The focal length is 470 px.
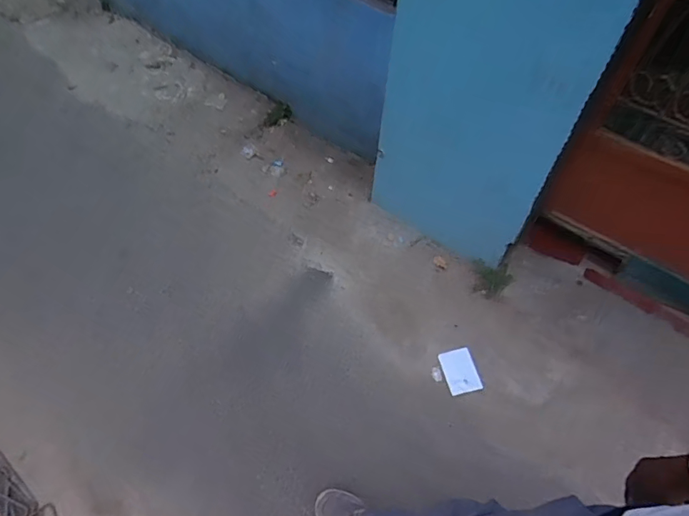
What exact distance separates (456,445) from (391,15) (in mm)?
1387

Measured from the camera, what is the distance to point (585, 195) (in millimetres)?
1455

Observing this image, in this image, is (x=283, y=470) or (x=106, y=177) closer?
(x=283, y=470)

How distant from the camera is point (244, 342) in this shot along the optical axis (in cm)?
159.2

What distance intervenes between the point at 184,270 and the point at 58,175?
2.602 feet

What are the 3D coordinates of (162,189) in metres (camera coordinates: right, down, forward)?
(-0.762, -0.287, 1.978)

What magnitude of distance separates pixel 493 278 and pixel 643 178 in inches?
21.95

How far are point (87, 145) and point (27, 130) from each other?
0.267m

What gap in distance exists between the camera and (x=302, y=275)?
1.723 meters

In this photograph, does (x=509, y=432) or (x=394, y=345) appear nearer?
(x=509, y=432)

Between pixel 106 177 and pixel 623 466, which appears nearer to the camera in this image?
pixel 623 466

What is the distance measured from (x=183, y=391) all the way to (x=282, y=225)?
723 mm

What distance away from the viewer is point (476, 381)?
1506 millimetres

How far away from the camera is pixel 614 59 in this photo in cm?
106.8

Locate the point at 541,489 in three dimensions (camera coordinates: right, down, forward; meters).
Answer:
(0.544, 0.640, 1.304)

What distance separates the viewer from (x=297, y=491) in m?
1.316

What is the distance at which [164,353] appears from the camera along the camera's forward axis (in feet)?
5.056

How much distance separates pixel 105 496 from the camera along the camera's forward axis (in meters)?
1.277

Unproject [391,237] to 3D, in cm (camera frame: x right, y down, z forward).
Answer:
(18.4, -7.9, 183.7)

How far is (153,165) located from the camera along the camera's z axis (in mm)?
2078

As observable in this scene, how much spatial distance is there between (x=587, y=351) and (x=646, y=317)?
0.222 m
